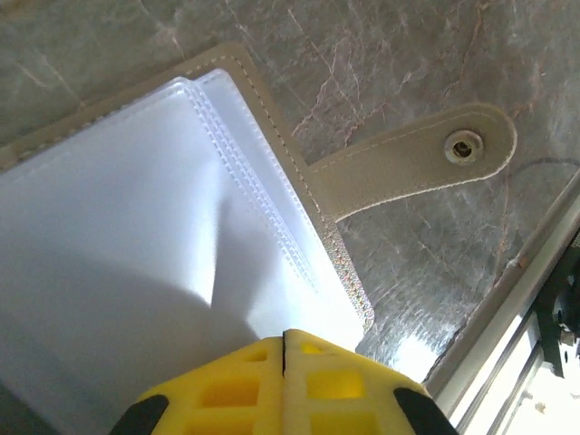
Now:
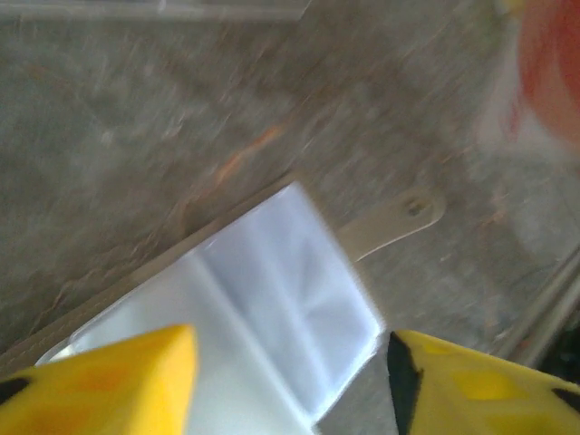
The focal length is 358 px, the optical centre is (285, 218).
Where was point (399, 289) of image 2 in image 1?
[399, 213]
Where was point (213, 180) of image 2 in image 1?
out of view
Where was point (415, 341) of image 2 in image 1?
on the gripper
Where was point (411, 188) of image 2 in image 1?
[432, 49]
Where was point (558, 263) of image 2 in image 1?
[577, 168]
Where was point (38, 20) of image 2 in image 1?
out of view
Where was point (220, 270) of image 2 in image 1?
[34, 200]
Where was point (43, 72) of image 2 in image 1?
out of view
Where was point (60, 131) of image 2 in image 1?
out of view
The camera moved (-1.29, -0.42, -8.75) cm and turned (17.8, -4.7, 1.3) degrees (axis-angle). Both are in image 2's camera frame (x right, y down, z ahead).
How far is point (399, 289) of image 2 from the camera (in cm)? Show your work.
Same point in image 1: (399, 213)
Lens distortion: small
With the camera's turn undone = (399, 213) rotated by (-17.8, 4.7, -1.3) degrees = (440, 326)
Shift in x = 440 - 399 = 41 px
Pixels from centre = 440 - 285 = 155 px
Depth = (focal length * move right - pixels from centre * move ahead) / shift = (358 * (-1.29) - 155 * (-8.75)) / 41 = (-461.82 - (-1356.25)) / 41 = 894.43 / 41 = 21.8 cm
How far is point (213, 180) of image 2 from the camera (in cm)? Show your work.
Same point in image 1: out of view, so can't triangulate
Depth ≈ 16.9 cm
